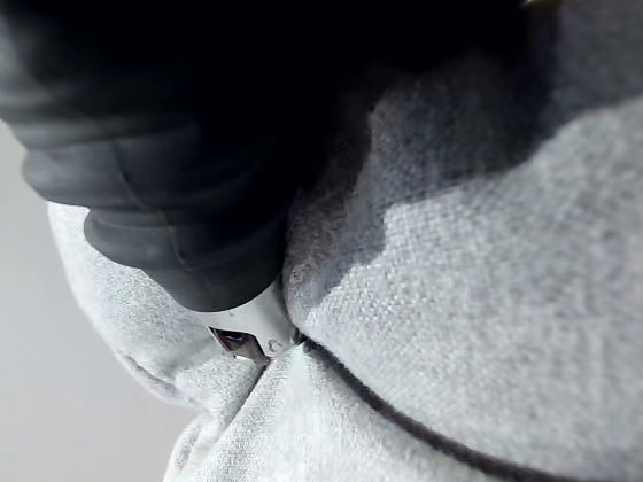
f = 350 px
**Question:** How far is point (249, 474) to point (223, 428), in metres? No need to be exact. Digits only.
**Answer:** 0.02

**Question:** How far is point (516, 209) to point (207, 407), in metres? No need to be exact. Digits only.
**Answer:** 0.11

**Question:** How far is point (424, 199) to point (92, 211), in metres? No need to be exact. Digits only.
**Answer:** 0.06

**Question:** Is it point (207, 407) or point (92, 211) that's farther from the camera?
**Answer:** point (207, 407)

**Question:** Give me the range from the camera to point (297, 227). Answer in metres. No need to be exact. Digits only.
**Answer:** 0.07

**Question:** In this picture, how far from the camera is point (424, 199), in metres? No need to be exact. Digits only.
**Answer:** 0.06

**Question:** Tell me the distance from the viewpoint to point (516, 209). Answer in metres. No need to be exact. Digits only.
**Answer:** 0.05

